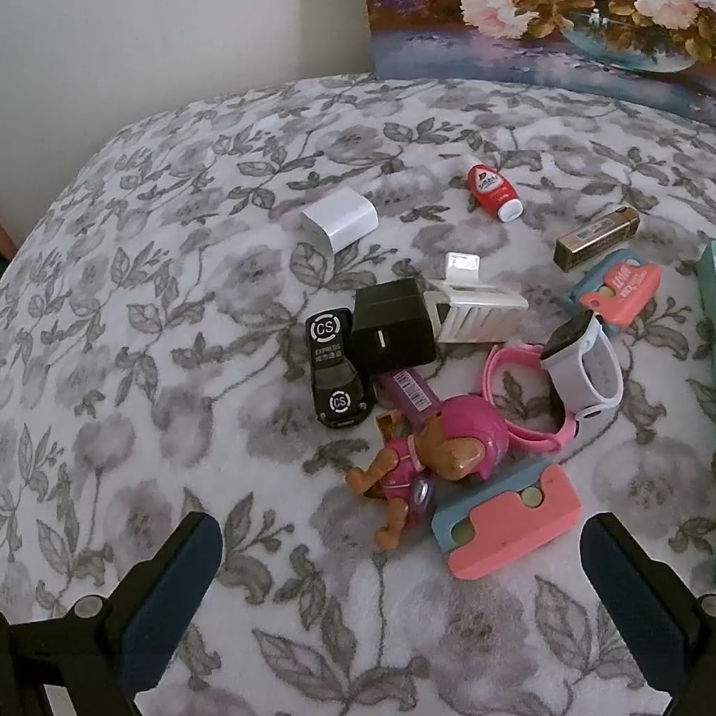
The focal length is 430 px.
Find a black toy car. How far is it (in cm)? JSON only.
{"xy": [340, 391], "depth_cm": 23.2}
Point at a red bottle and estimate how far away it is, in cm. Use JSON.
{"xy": [487, 182], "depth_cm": 29.1}
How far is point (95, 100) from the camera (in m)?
0.51
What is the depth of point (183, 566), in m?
0.09
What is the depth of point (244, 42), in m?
0.44
